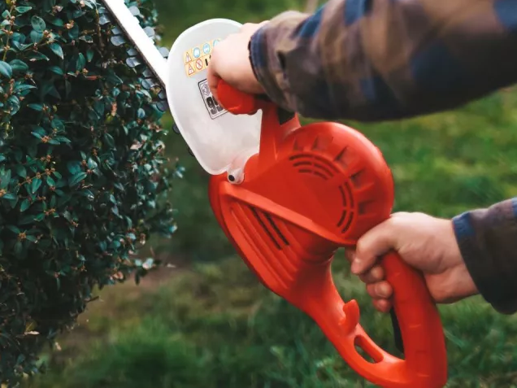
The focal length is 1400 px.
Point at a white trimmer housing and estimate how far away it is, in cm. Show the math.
Pixel: (202, 106)
Edges: (188, 28), (232, 179)
Size in the image = sqrt((232 - 188)**2 + (179 - 28)**2) = 157 px
Actual size ~ 17.7 cm
Depth = focal length * actual size / size in the image = 1400 * 17.7 / 157 = 157.8 cm
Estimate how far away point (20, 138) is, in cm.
160.7
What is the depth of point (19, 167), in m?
1.583
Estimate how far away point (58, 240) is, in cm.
163.9
